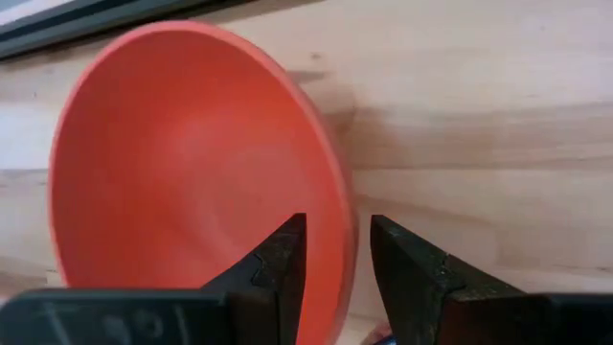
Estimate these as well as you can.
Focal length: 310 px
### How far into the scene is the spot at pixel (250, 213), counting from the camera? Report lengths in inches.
Maybe 7.4 in.

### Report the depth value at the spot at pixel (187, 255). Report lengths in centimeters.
Somewhere near 18.9 cm.

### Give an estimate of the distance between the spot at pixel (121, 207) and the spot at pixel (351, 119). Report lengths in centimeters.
It's about 14.4 cm.

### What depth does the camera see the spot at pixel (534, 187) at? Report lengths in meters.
0.142 m from the camera.

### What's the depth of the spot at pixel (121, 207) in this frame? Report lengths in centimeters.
Around 18.2 cm.

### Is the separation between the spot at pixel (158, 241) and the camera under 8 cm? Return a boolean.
False

